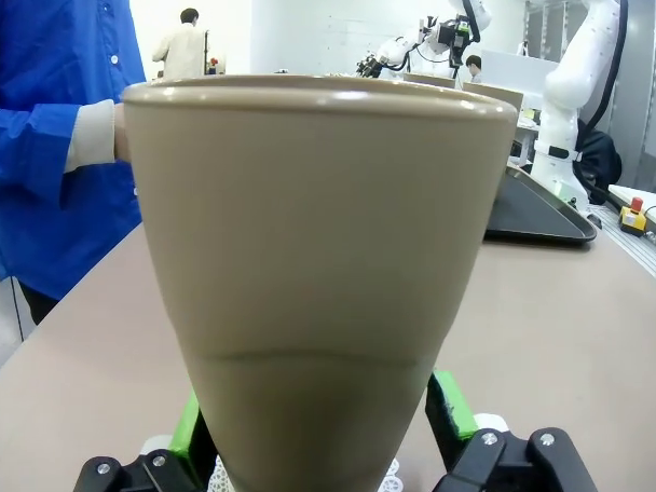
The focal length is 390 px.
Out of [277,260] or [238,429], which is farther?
[238,429]

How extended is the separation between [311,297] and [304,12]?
4994mm

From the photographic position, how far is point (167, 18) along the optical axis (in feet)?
12.548

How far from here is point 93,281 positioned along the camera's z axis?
293 millimetres

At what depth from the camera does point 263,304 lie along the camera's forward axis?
6.5 centimetres

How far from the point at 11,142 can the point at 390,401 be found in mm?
475

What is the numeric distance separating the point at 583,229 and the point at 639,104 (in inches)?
134.28

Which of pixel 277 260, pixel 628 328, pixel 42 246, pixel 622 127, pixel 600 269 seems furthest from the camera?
pixel 622 127

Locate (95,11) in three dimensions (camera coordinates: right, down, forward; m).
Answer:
(-0.330, -0.335, 0.412)

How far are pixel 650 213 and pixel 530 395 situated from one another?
103.9 centimetres

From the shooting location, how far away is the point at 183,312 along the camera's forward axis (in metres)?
0.072

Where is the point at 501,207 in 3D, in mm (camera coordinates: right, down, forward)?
(235, -53, 495)

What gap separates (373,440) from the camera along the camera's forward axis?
0.302 feet

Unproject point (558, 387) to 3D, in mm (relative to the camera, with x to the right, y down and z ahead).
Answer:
(146, 89, 206)

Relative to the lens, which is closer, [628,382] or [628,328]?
[628,382]

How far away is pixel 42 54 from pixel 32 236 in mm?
241

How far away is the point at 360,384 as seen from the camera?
3.05 inches

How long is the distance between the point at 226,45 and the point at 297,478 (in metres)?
4.424

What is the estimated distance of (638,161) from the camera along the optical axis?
2638mm

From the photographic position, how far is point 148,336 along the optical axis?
23.9 cm

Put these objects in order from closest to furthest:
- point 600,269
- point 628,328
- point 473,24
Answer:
1. point 628,328
2. point 600,269
3. point 473,24

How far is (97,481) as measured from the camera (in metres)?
0.073
